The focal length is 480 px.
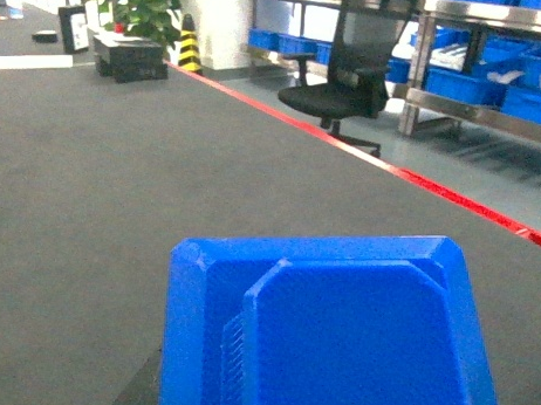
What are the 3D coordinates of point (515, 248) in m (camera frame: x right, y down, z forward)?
(0.297, 0.057, 0.570)

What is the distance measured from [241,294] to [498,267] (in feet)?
1.751

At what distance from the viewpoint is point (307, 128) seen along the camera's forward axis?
3.131 ft

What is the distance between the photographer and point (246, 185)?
0.699 metres

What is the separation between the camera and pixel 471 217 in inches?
25.25

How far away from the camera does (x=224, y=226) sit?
22.92 inches

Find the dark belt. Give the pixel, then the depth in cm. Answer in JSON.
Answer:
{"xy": [22, 214], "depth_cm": 58.3}

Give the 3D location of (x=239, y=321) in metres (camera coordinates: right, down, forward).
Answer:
(-0.004, 0.016, 0.061)

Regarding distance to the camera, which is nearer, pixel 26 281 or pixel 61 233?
pixel 26 281

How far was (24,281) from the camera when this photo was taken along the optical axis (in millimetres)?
459

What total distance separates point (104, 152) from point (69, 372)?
1.628 feet

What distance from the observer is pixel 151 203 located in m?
0.630

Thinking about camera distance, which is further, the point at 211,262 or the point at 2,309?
the point at 2,309

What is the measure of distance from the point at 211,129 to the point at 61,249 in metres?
0.460

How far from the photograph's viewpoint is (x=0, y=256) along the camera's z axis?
496 mm

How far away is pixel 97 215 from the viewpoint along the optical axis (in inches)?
23.24

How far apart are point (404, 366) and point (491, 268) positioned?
0.518 metres

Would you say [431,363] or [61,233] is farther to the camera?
[61,233]
